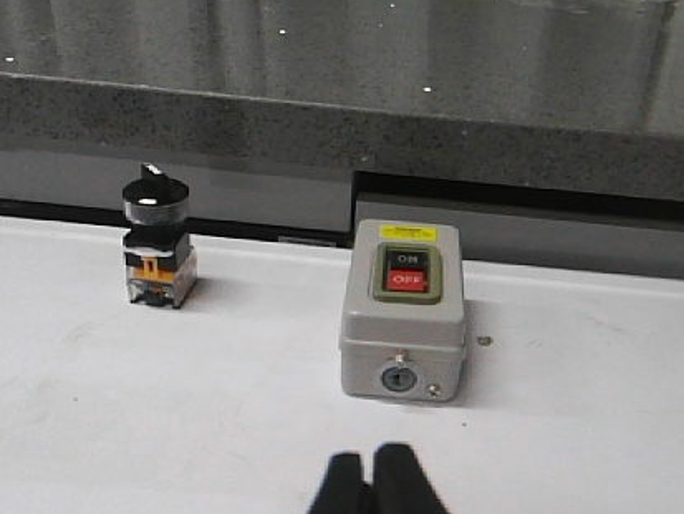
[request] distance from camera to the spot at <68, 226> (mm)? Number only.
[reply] 534
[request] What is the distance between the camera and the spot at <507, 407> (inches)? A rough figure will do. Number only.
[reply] 15
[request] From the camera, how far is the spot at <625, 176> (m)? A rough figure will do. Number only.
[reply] 0.47
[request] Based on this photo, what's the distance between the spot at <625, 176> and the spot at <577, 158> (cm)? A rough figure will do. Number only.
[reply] 3
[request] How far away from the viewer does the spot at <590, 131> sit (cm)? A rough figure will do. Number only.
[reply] 46
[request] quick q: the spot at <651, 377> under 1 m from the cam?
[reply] Yes
